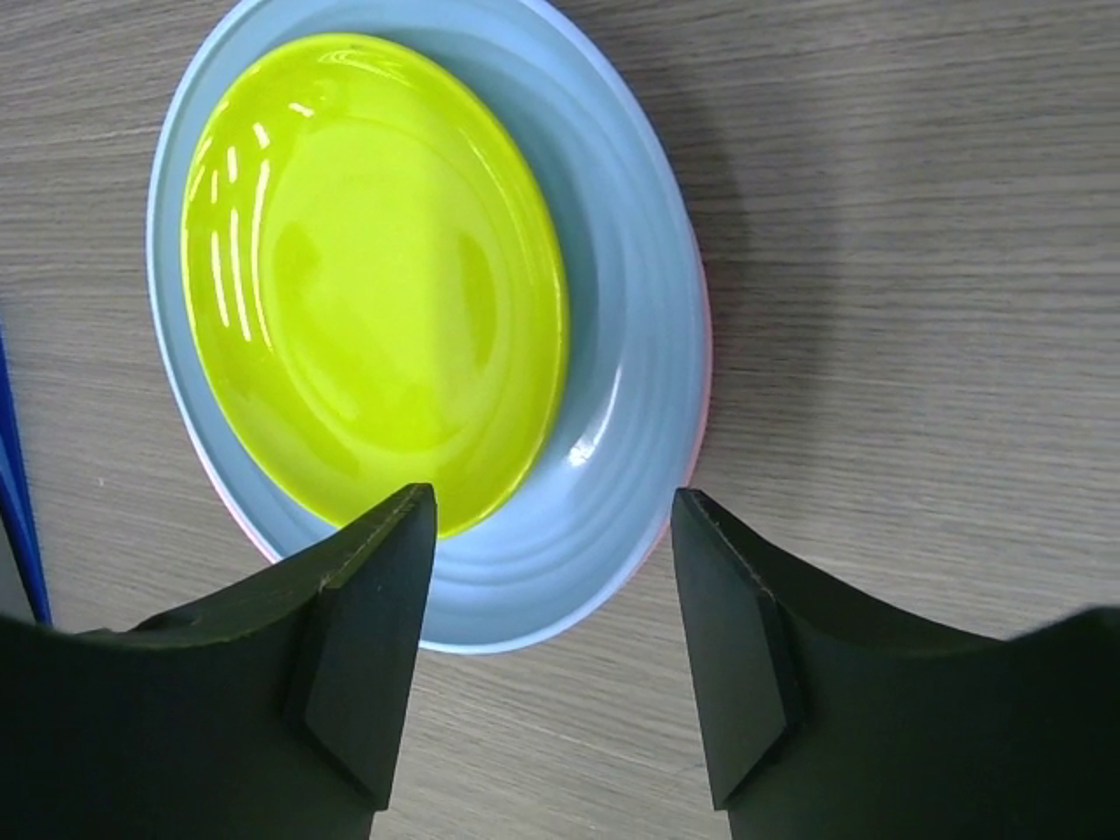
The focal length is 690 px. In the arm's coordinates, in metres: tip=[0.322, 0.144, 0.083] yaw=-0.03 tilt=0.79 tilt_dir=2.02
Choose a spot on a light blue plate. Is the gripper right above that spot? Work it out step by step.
Light blue plate: at (534, 569)
Going straight down, the gripper lands at: (622, 456)
Error right in the picture ≈ -0.031 m
Error up in the picture ≈ -0.041 m
Picture right, in the arm's axes = (cos(yaw), sin(yaw)) = (cos(-0.03), sin(-0.03)) = (1.000, -0.030)
Picture up, in the arm's axes = (-sin(yaw), cos(yaw)) = (0.030, 1.000)
Move = error right × picture right + error up × picture up = -0.031 × (1.000, -0.030) + (-0.041) × (0.030, 1.000) = (-0.032, -0.040) m
Target = tip + move = (0.322, 0.144) + (-0.032, -0.040) = (0.290, 0.104) m
Length of the move = √((-0.032)² + (-0.040)²) = 0.051 m
Lined up (within 0.02 m)? 0.051 ≥ 0.02, so no
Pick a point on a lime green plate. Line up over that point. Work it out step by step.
Lime green plate: at (375, 272)
Going straight down, the gripper lands at: (622, 456)
Error right in the picture ≈ -0.080 m
Error up in the picture ≈ 0.051 m
Picture right, in the arm's axes = (cos(yaw), sin(yaw)) = (cos(-0.03), sin(-0.03)) = (1.000, -0.030)
Picture up, in the arm's axes = (-sin(yaw), cos(yaw)) = (0.030, 1.000)
Move = error right × picture right + error up × picture up = -0.080 × (1.000, -0.030) + 0.051 × (0.030, 1.000) = (-0.078, 0.053) m
Target = tip + move = (0.322, 0.144) + (-0.078, 0.053) = (0.244, 0.197) m
Length of the move = √((-0.078)² + 0.053²) = 0.094 m
Lined up before the move (within 0.02 m)? 0.094 ≥ 0.02, so no
